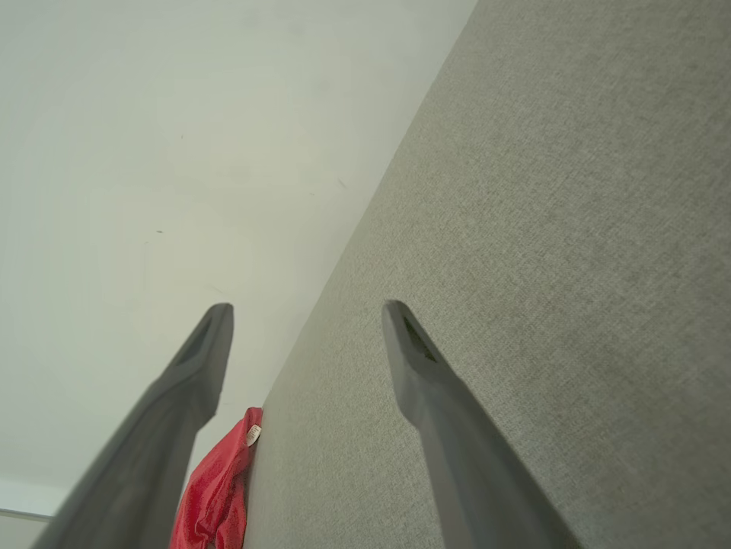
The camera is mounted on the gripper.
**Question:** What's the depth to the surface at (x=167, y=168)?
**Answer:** 54.5 cm.

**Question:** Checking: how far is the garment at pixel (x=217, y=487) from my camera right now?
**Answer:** 46.8 cm.

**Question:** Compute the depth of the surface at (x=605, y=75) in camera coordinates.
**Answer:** 18.3 cm.

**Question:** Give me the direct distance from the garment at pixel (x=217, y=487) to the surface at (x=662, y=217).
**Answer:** 54.5 cm.

